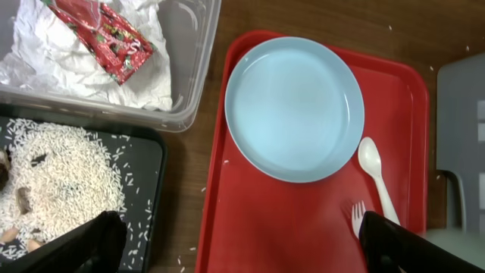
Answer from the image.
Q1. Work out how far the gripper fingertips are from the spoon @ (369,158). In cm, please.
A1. about 28.9 centimetres

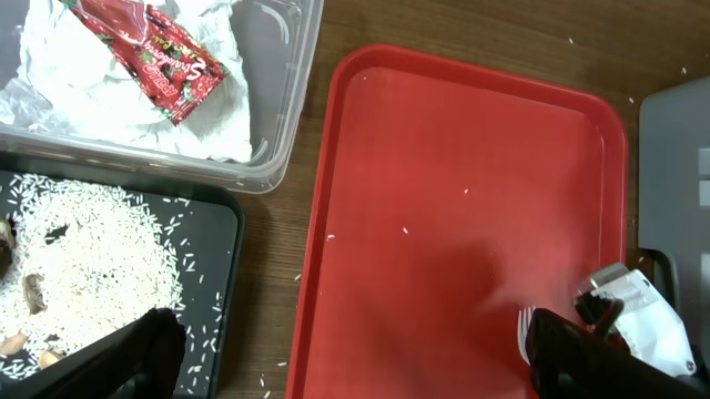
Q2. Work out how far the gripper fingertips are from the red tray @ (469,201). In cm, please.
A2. about 26.0 centimetres

